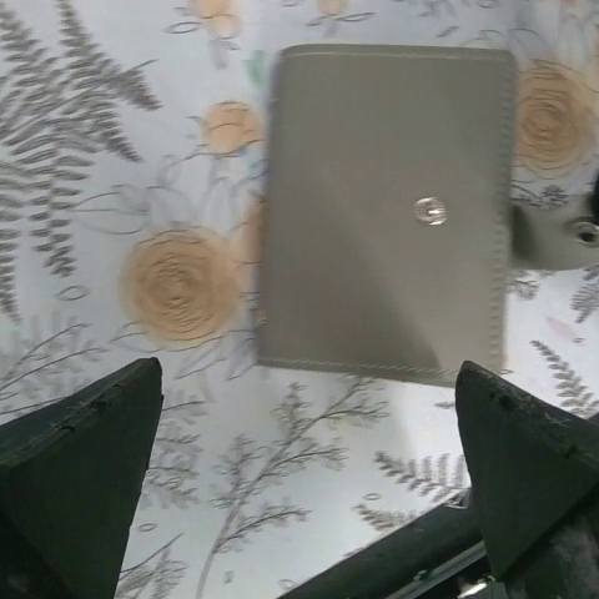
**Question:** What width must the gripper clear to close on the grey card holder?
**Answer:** Width-wise, the grey card holder comes in at 8.1 cm.

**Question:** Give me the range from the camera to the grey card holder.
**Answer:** From where the picture was taken, the grey card holder is about 17.7 cm away.

